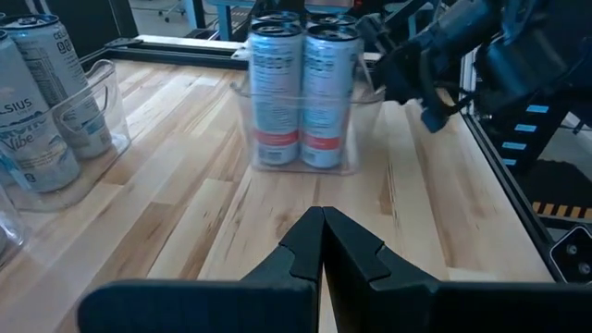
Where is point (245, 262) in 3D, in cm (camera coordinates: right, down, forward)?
(-4.7, 8.4, 27.1)

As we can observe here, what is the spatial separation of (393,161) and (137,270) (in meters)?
0.316

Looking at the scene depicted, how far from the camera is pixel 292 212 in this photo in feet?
1.053

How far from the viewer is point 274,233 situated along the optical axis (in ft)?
0.976

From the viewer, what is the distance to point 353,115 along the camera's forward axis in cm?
34.1

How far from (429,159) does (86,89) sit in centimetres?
43.0

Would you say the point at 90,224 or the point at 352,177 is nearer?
the point at 90,224

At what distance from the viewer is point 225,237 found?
29.2 cm

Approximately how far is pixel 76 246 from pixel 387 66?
0.365 m

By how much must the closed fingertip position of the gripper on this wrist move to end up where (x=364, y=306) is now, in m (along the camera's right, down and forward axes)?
(0.004, 0.009, -0.049)

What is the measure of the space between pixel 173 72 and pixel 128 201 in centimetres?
37.2

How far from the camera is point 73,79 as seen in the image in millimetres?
321

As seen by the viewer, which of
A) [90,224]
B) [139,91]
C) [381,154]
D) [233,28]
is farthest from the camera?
[233,28]

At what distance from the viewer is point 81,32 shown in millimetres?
2267

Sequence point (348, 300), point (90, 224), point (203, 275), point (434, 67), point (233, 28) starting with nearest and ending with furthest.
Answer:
point (348, 300) → point (203, 275) → point (90, 224) → point (434, 67) → point (233, 28)

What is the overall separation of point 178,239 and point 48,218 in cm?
14.2

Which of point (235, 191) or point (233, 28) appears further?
point (233, 28)

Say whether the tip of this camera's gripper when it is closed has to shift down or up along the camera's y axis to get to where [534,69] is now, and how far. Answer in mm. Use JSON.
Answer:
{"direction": "up", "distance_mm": 107}

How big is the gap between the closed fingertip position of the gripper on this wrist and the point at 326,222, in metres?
0.020

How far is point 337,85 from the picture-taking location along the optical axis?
308 mm

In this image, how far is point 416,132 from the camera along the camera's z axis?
17.93 inches

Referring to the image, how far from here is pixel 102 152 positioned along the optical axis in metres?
0.382

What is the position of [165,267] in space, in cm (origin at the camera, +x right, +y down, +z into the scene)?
(-11.8, 8.7, 26.4)

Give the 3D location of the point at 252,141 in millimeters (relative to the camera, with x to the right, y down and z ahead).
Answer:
(-55, -33, 361)

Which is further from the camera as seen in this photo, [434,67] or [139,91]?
[139,91]

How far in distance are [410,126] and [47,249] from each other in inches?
18.66

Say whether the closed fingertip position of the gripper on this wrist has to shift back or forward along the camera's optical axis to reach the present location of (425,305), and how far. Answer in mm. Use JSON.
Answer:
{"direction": "back", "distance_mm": 72}
